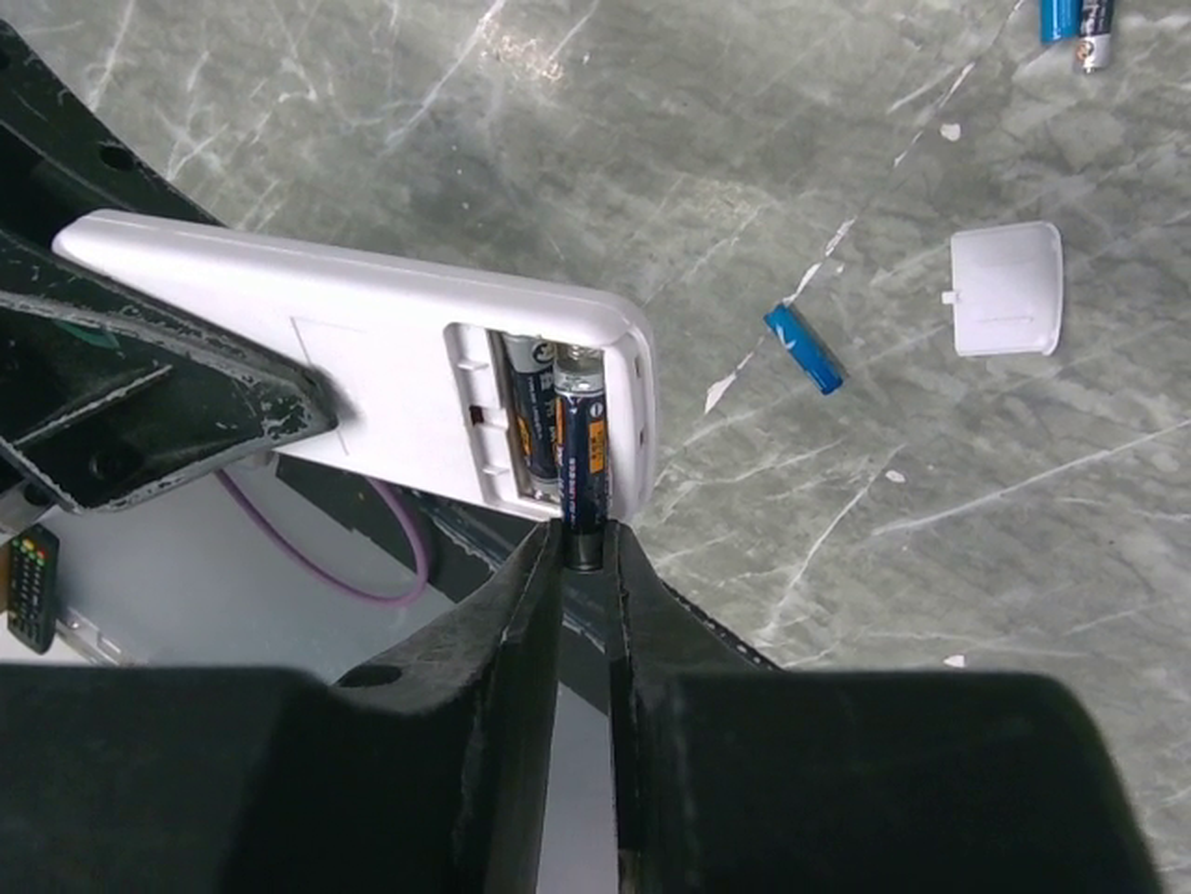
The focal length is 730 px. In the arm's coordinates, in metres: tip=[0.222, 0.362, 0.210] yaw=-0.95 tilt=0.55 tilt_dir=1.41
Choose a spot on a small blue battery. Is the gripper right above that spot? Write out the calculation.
Small blue battery: pixel (788, 326)
Where the gripper would land: (583, 533)
Error right in the image ≈ 0.004 m
Error up in the image ≈ -0.017 m (as if seen from straight overhead; perspective puts the point's pixel above the landing spot)
Image right, in the arm's axes = (cos(yaw), sin(yaw)) = (cos(-0.95), sin(-0.95)) = (0.582, -0.813)
Image up, in the arm's axes = (-sin(yaw), cos(yaw)) = (0.813, 0.582)
Move = error right × image right + error up × image up = 0.004 × (0.582, -0.813) + (-0.017) × (0.813, 0.582) = (-0.011, -0.013) m
Target = tip + move = (0.222, 0.362) + (-0.011, -0.013) = (0.211, 0.349) m
Distance to move = √((-0.011)² + (-0.013)²) = 0.017 m
Lined up (within 0.02 m)? 0.017 < 0.02, so yes
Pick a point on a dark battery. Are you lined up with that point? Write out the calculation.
Dark battery: pixel (581, 364)
Where the gripper would land: (583, 533)
Error right in the image ≈ 0.002 m
Error up in the image ≈ 0.039 m
Image right, in the arm's axes = (cos(yaw), sin(yaw)) = (cos(-0.95), sin(-0.95)) = (0.582, -0.813)
Image up, in the arm's axes = (-sin(yaw), cos(yaw)) = (0.813, 0.582)
Move = error right × image right + error up × image up = 0.002 × (0.582, -0.813) + 0.039 × (0.813, 0.582) = (0.033, 0.021) m
Target = tip + move = (0.222, 0.362) + (0.033, 0.021) = (0.255, 0.383) m
Distance to move = √(0.033² + 0.021²) = 0.039 m
Lined up (within 0.02 m)? 0.039 ≥ 0.02, so no
